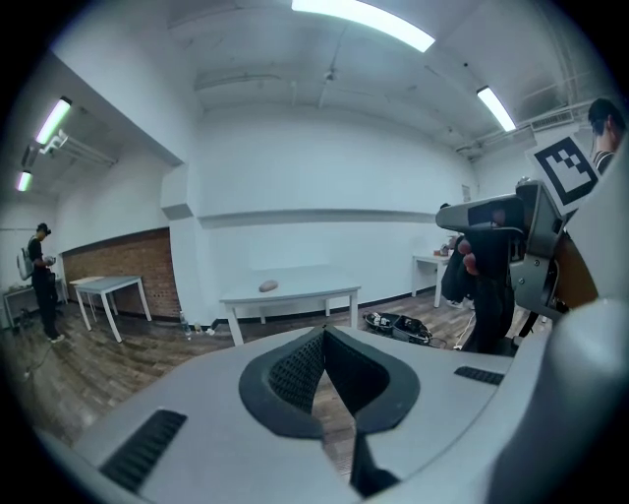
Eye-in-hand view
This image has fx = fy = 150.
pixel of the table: column 295, row 294
